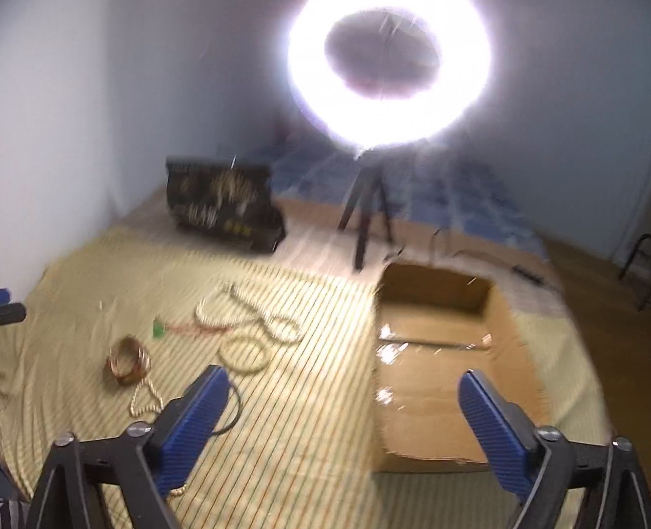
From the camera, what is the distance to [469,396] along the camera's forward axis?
0.296 ft

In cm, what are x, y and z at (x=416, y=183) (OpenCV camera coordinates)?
(29.4, -26.9, 93.4)

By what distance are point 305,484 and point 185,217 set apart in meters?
0.488

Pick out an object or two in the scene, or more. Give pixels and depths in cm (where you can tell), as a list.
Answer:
- ring light [389,49]
- cardboard box [442,363]: 32.7 cm

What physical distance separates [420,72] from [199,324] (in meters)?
0.453

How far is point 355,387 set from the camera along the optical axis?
30.2 centimetres

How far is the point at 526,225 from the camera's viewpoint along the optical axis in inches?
30.72

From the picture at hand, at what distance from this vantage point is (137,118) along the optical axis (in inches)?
21.13

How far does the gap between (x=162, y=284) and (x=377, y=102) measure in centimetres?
41.8

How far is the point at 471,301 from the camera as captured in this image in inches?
15.69

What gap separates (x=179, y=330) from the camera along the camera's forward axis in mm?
348

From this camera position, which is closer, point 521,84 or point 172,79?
point 172,79

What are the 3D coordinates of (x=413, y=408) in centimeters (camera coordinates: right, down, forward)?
(9.0, 14.9, 27.7)

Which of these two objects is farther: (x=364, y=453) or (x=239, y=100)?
(x=239, y=100)

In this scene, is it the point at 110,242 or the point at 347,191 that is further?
the point at 347,191

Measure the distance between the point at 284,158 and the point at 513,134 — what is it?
4.127ft

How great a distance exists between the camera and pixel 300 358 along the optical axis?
0.333m

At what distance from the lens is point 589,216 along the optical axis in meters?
1.341
